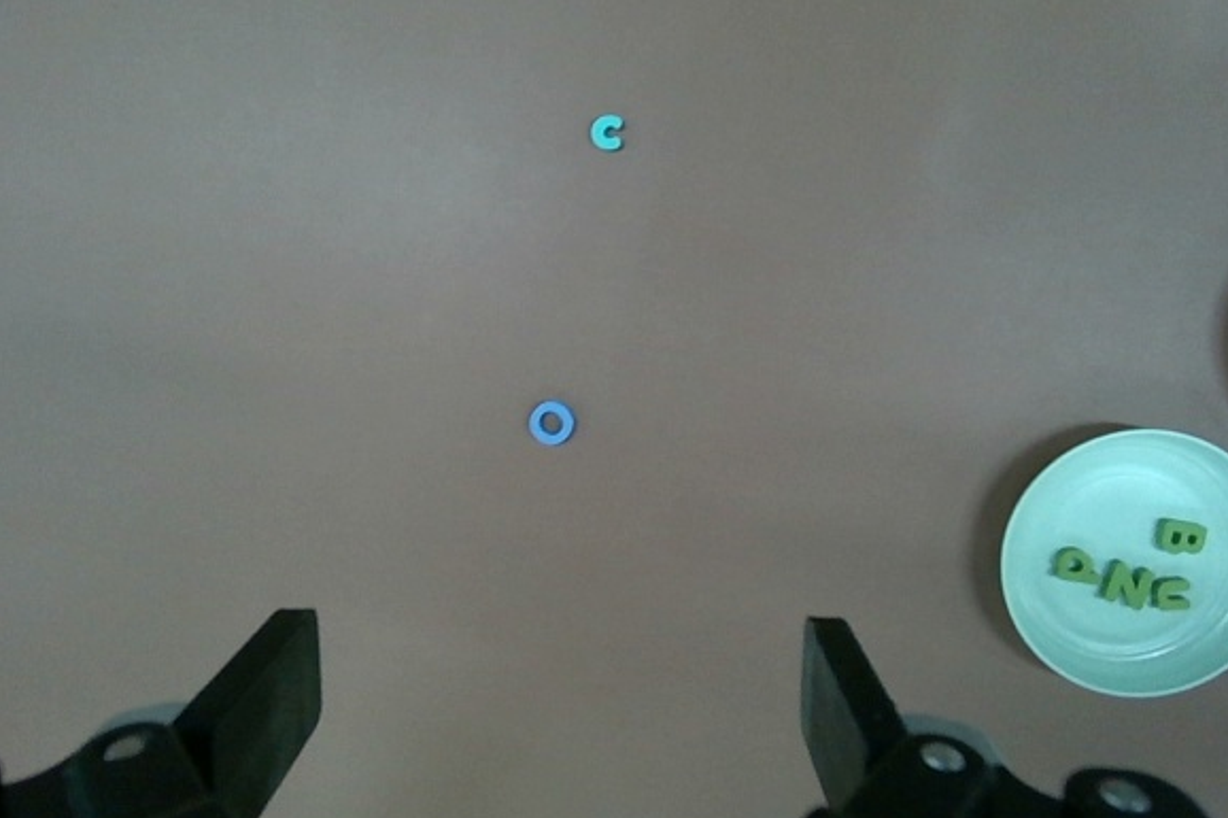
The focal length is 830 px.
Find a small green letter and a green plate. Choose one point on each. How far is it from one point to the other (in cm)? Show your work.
Small green letter: at (1175, 536), depth ≈ 60.1 cm
Green plate: at (1133, 602), depth ≈ 60.3 cm
Difference across the image ≈ 5.8 cm
Depth difference = 60.3 − 60.1 = 0.2 cm
Straight-line distance = √(difference across the image² + depth difference²) = √(5.8² + 0.2²) = 5.8 cm
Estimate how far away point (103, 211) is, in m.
0.64
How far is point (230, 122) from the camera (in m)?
0.63
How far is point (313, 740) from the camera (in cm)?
65.7
